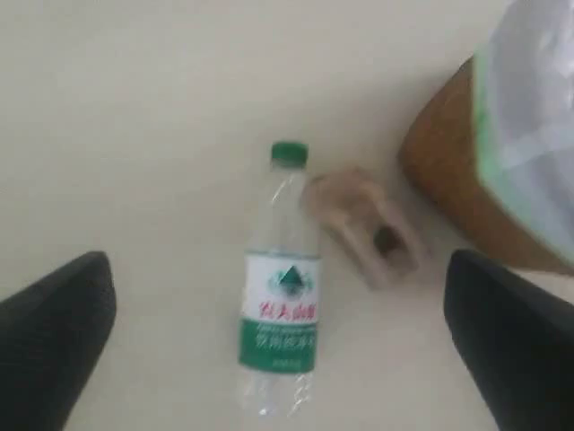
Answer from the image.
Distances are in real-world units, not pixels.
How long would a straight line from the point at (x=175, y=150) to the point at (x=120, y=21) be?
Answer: about 13.5 centimetres
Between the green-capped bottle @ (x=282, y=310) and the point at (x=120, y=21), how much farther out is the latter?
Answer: about 9.0 centimetres
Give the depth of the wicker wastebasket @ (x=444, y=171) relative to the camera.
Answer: about 33.6 centimetres
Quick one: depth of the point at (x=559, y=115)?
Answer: about 20.7 centimetres
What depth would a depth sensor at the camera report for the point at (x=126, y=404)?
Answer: about 37.4 centimetres
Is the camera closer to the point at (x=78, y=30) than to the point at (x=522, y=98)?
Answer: no
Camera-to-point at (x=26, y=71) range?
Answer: about 40.8 centimetres
